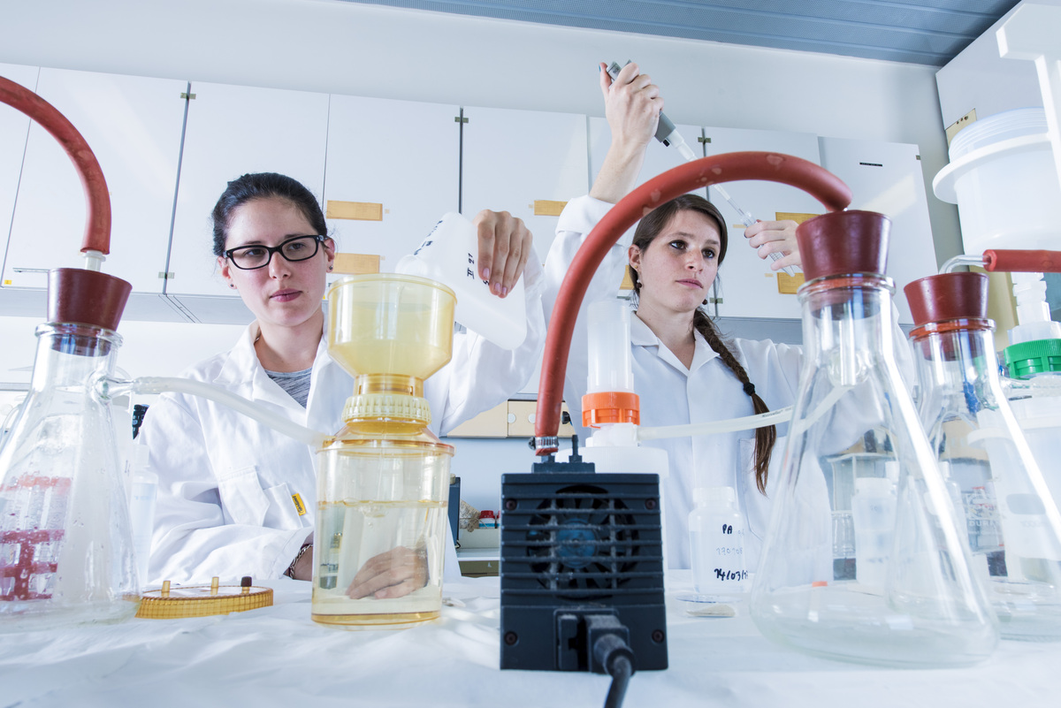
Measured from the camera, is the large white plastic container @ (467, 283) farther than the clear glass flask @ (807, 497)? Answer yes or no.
yes
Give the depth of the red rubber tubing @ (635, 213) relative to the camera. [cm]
about 51.2cm
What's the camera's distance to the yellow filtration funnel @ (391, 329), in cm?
about 52.2cm
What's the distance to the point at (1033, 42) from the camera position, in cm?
about 47.4cm
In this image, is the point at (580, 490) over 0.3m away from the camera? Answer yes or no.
yes
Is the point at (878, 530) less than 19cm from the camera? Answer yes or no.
no
